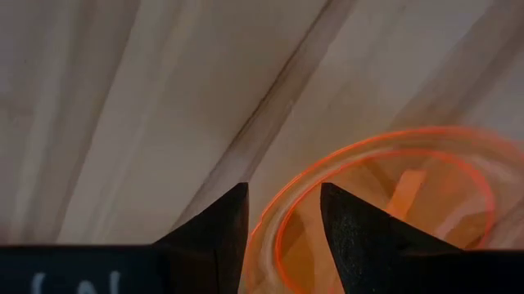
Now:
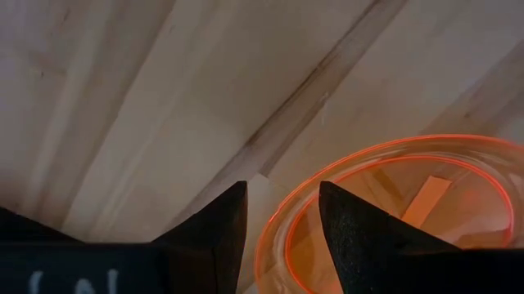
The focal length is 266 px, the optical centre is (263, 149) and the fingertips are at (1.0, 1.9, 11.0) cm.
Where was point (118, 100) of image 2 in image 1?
[91, 126]
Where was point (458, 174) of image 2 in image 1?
[432, 163]
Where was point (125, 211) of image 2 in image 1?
[115, 231]
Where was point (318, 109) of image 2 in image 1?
[287, 113]
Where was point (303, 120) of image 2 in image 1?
[275, 124]
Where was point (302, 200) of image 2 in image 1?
[284, 205]
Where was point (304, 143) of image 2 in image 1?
[280, 146]
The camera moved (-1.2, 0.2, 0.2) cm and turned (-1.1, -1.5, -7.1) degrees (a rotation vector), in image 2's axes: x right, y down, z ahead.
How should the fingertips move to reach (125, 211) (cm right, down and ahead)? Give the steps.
Match in image 1: (115, 231)
Lens distortion: small
Corrected for the turn = (115, 231) rotated by (1.1, 1.5, 7.1) degrees = (116, 206)
Disparity in x = 116 − 125 = -9 px, too small to triangulate
Depth ≈ 13.6 cm
Right of the camera = (x − centre x) × depth ÷ focal length = (125 − 263) × 13.6 ÷ 266 = -7.1 cm
Down from the camera = (y − centre y) × depth ÷ focal length = (211 − 149) × 13.6 ÷ 266 = 3.2 cm
Offset = (right, down, depth) − fingertips = (-7.1, 3.2, 13.6) − (1.0, 1.9, 11.0) = (-8.1, 1.3, 2.6) cm
Between the fingers? no
